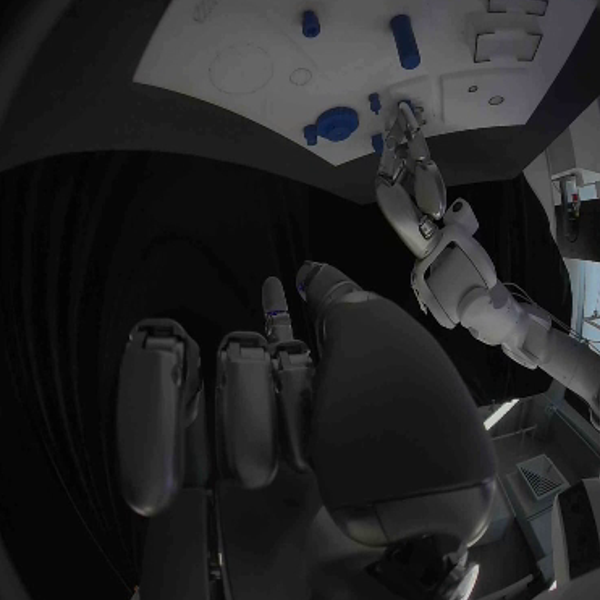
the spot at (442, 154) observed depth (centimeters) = 38.6
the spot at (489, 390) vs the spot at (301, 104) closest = spot at (301, 104)
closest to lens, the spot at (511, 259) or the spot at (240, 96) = spot at (240, 96)
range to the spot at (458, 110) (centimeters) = 21.7
